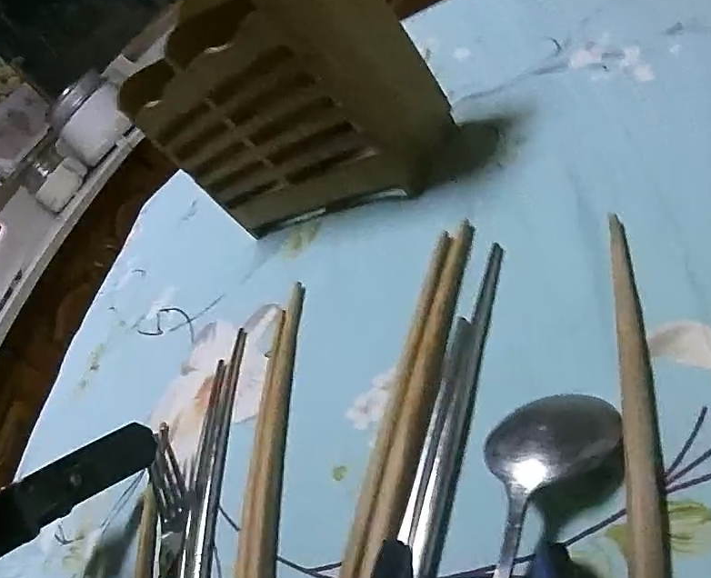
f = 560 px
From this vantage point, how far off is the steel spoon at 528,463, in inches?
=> 4.9
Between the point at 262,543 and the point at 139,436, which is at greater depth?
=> point at 139,436
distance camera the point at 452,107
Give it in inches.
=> 12.5
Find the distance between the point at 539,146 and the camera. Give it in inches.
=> 9.1
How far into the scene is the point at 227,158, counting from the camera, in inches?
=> 12.3
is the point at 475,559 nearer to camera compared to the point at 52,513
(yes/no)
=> yes
